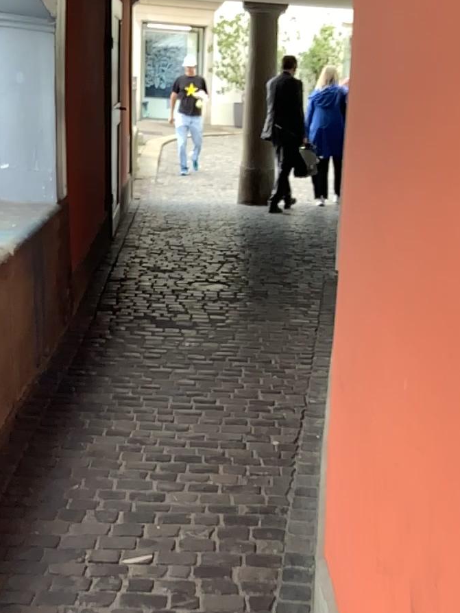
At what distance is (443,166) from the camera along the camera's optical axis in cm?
150

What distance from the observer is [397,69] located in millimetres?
1750

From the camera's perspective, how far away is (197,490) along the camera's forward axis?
3.46 meters

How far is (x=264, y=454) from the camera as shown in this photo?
383cm

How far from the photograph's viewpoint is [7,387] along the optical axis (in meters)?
4.03

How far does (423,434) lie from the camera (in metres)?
1.53

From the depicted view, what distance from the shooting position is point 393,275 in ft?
5.79

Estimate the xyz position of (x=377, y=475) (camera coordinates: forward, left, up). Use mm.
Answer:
(1817, -248, -284)

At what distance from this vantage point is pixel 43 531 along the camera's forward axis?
3.09 meters

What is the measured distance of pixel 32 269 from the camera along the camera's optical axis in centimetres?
461
